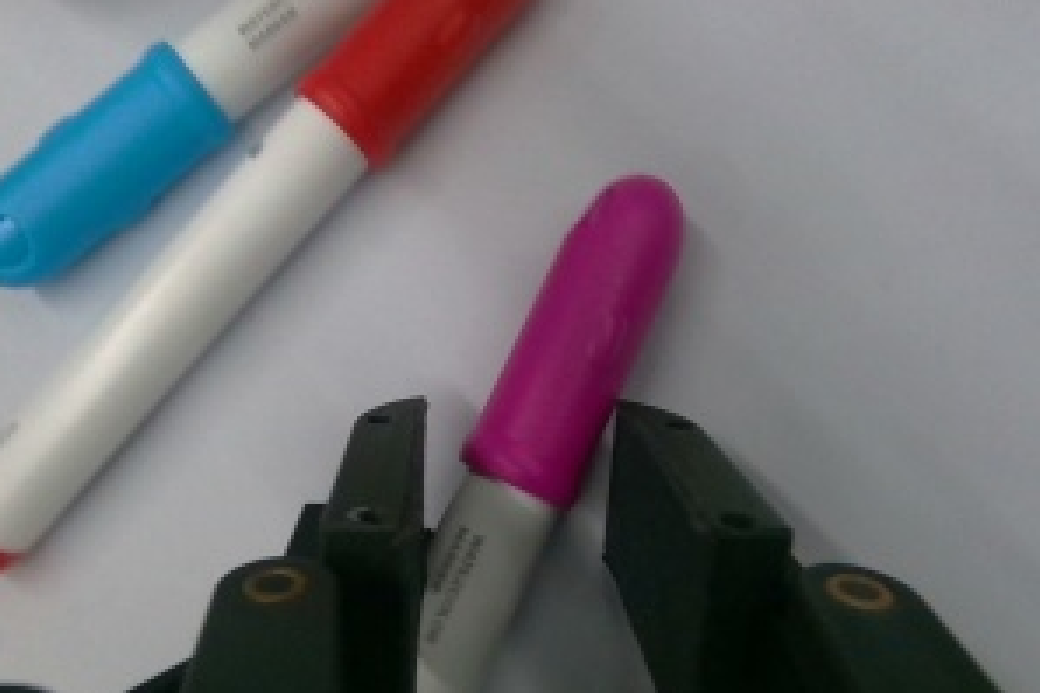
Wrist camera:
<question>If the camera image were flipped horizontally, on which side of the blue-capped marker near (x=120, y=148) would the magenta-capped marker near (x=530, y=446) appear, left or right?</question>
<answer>left</answer>
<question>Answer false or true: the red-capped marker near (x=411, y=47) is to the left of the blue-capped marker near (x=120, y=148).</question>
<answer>false</answer>
